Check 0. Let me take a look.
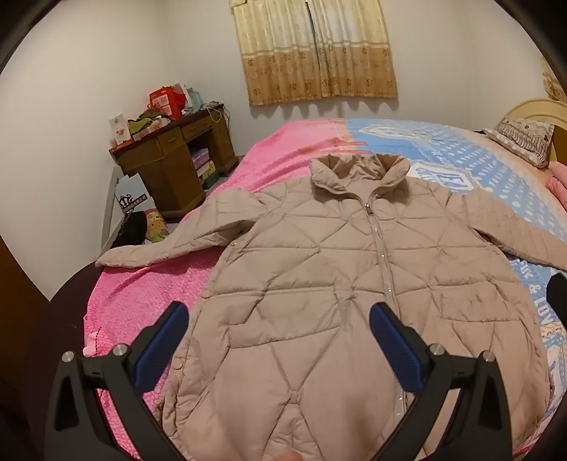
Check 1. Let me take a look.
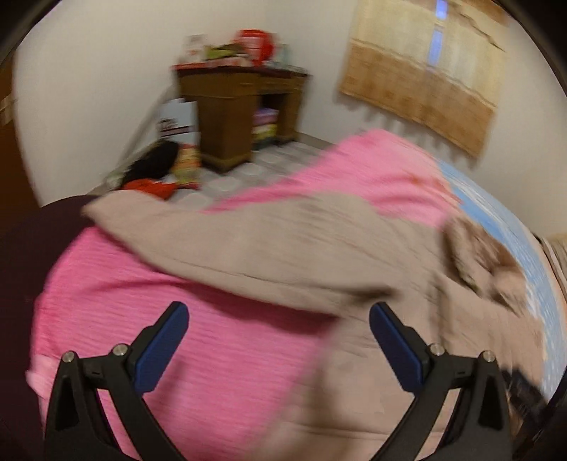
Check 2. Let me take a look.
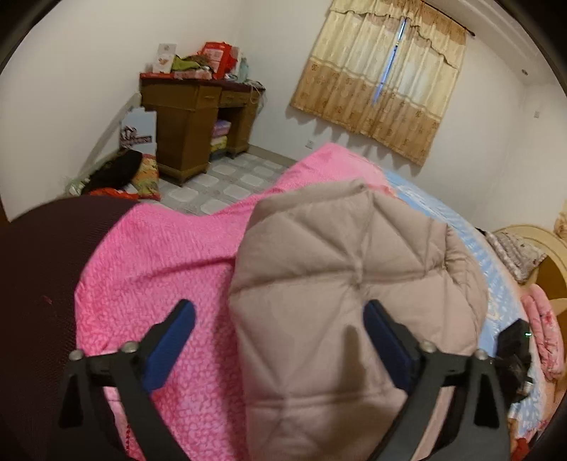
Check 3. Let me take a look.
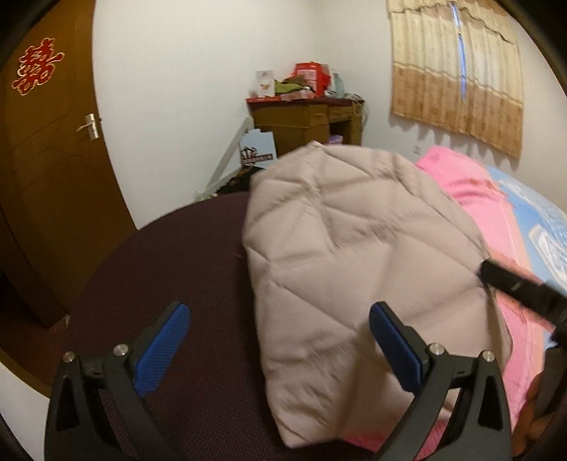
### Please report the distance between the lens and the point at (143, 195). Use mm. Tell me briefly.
The point at (143, 195) sits 1153 mm from the camera.

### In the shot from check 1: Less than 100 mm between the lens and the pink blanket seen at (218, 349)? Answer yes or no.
No

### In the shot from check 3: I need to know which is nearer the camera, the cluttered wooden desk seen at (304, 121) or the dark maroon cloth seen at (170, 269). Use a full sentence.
Of the cluttered wooden desk seen at (304, 121) and the dark maroon cloth seen at (170, 269), the one in front from the camera's view is the dark maroon cloth.

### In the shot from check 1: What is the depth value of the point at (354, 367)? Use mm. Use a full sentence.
The point at (354, 367) has a depth from the camera of 146 mm.

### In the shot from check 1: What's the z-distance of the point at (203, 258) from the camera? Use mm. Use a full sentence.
Looking through the camera, the point at (203, 258) is about 204 mm away.

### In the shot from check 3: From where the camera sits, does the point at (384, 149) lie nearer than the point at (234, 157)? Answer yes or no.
No

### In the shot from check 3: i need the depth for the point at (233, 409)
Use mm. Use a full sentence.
From where the picture was taken, the point at (233, 409) is about 150 mm away.

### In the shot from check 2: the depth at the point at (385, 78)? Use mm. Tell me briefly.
The depth of the point at (385, 78) is 1375 mm.

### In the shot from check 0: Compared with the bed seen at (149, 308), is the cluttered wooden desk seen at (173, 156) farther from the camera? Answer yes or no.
Yes

